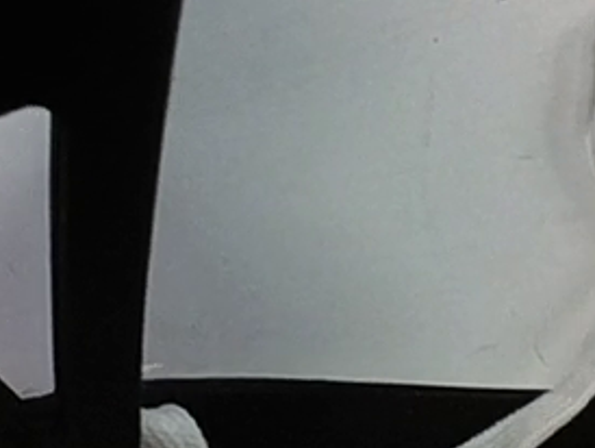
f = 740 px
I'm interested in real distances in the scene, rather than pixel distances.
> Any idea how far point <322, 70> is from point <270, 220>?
46 mm.
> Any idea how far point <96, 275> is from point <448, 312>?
104 mm.
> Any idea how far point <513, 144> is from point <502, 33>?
32 mm.
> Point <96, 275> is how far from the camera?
78 mm.
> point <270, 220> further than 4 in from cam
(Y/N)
Y.
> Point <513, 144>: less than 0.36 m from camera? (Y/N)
Y.
